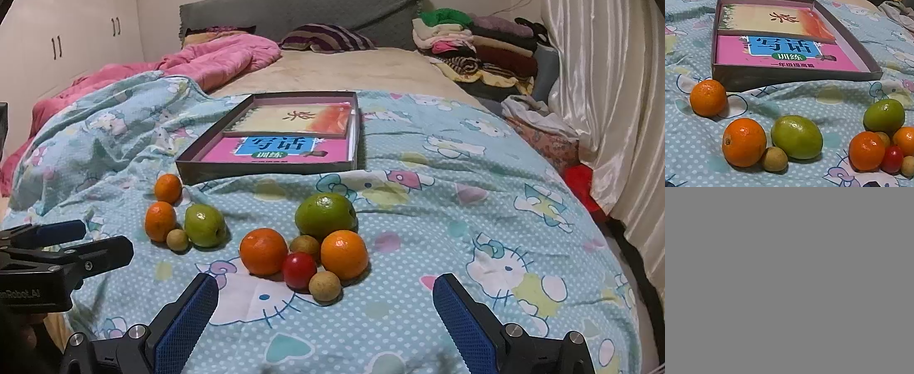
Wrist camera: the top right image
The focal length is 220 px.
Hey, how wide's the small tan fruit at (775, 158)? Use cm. Around 2.3 centimetres.
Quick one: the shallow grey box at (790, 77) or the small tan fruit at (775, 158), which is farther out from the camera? The shallow grey box.
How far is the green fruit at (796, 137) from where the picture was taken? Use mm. Around 192 millimetres.
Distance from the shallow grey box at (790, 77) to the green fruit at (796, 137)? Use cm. Around 8.1 centimetres.
